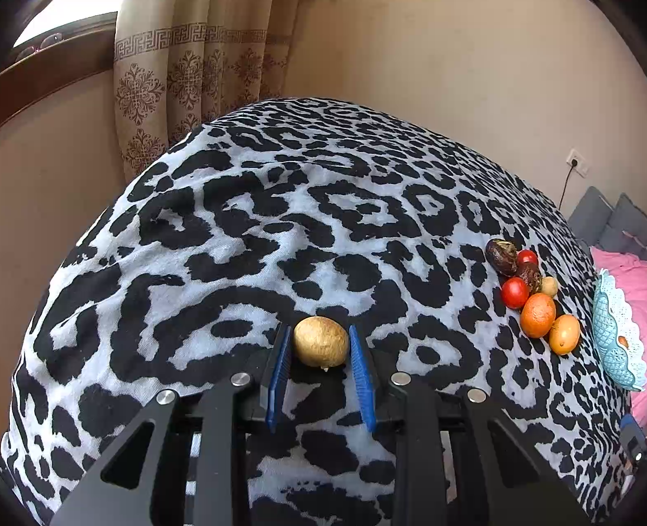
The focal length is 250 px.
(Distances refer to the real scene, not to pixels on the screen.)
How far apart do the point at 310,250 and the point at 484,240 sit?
19.8cm

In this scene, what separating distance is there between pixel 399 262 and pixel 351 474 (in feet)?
0.477

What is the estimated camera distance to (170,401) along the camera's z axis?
0.192 feet

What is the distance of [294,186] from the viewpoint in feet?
0.692

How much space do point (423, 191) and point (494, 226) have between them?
0.346 ft

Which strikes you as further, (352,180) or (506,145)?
(506,145)

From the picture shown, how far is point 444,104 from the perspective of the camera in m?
0.891

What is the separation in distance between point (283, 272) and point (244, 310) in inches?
1.40

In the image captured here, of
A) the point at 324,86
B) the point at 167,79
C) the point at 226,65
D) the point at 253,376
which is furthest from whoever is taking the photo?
the point at 324,86

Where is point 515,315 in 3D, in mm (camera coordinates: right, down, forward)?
(175, 47, 178)

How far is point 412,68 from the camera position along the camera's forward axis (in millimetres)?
824

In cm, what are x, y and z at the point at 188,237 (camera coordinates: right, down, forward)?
(-9.0, -1.7, 15.2)

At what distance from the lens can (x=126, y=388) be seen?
0.265ft

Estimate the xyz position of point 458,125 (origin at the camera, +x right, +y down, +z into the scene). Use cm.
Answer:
(63.1, -64.0, 93.1)

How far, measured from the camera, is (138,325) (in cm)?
10.2

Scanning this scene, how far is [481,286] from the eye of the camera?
0.191 meters

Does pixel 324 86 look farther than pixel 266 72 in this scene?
Yes

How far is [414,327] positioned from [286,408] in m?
0.093

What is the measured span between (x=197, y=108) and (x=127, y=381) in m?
0.587

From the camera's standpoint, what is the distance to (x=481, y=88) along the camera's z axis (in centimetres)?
76.7

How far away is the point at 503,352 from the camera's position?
0.489ft

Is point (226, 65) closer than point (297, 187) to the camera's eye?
No

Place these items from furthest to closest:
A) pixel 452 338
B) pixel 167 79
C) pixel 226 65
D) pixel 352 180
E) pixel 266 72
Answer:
1. pixel 266 72
2. pixel 226 65
3. pixel 167 79
4. pixel 352 180
5. pixel 452 338
